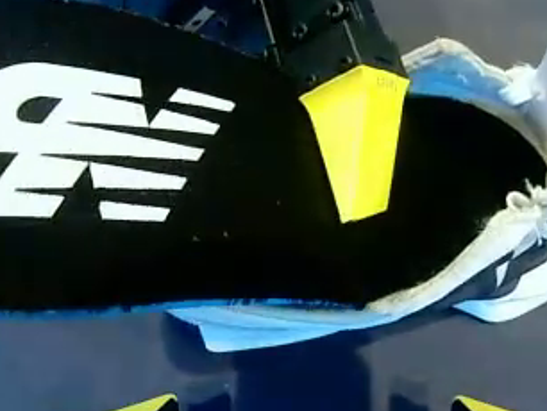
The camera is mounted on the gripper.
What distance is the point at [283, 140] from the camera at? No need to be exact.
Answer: It's roughly 9 centimetres from the lens.
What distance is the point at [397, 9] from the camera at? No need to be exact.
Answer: It's roughly 27 centimetres from the lens.
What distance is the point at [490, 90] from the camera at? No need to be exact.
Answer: It's roughly 11 centimetres from the lens.
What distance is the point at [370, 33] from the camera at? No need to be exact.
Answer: It's roughly 9 centimetres from the lens.
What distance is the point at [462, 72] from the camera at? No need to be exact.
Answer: It's roughly 11 centimetres from the lens.
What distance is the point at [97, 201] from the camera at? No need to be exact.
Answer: It's roughly 6 centimetres from the lens.
